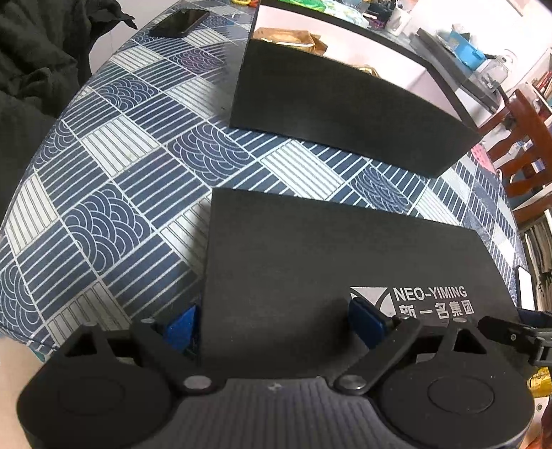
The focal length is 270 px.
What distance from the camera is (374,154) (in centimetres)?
32.3

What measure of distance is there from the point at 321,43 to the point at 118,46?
1.025 metres

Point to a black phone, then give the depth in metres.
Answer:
(178, 22), 0.378 metres

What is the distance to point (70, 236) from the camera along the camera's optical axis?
0.185 m

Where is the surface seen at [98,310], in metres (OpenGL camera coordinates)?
(-0.142, -0.066, -0.168)

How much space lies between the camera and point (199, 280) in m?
0.205

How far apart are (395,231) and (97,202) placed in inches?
10.58

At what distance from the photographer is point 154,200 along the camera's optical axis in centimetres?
22.4

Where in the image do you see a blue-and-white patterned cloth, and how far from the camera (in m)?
[113, 177], 0.221 m

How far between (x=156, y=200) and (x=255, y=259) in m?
0.123

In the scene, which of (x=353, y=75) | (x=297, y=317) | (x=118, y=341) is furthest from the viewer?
(x=353, y=75)

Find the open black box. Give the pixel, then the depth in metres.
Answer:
(330, 123), 0.279 metres

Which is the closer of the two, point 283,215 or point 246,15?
point 283,215

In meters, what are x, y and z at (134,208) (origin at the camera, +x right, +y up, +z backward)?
(-0.127, 0.016, -0.215)

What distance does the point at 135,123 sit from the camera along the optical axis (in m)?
0.256

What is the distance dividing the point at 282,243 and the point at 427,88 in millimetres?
417

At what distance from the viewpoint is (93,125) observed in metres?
0.241

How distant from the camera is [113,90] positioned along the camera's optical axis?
10.71 inches

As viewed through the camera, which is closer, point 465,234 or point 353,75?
point 353,75

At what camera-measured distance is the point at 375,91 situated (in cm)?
23.1

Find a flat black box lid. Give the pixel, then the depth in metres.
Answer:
(330, 262), 0.172 metres
